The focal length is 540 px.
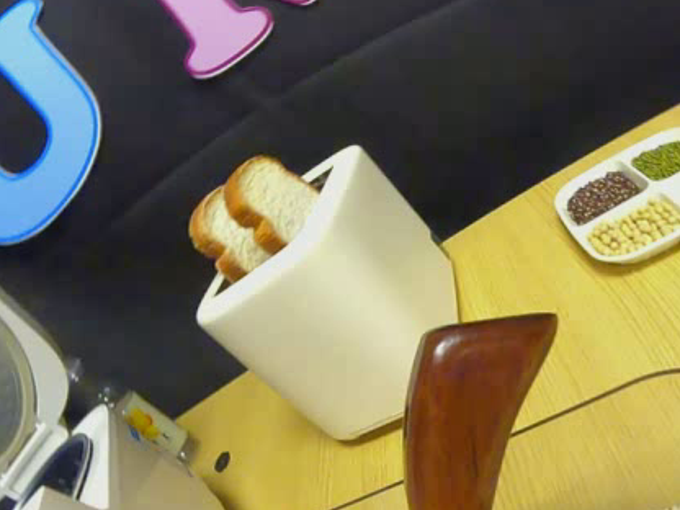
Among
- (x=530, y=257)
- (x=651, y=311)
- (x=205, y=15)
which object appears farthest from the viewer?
(x=205, y=15)

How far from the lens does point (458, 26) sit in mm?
545

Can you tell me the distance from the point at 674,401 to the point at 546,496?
90mm

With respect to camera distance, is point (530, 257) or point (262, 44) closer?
point (530, 257)

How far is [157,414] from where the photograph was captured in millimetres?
548

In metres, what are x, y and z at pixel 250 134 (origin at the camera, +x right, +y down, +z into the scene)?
(-0.111, -0.162, 0.608)

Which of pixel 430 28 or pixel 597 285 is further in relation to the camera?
pixel 430 28

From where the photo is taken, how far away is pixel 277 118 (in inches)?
23.59

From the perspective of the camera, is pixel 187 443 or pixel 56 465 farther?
pixel 187 443

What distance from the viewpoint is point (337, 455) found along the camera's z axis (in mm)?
385

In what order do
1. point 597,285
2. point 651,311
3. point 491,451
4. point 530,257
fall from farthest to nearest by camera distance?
point 530,257 > point 597,285 > point 651,311 > point 491,451

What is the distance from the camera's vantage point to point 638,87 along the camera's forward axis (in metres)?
0.558

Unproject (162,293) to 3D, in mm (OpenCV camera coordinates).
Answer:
(-247, 52, 693)

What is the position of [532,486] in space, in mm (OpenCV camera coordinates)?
(99, 141, 242)

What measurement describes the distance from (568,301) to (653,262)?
0.069 meters

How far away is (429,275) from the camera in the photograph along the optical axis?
406mm

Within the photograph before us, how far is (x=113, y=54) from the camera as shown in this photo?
561 millimetres

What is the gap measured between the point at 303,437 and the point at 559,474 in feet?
0.843

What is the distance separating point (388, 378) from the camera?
34.5 cm

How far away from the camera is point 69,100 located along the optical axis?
580mm

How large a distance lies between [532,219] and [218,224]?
0.282m

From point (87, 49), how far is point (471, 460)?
26.71 inches

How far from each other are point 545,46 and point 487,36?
0.232 feet
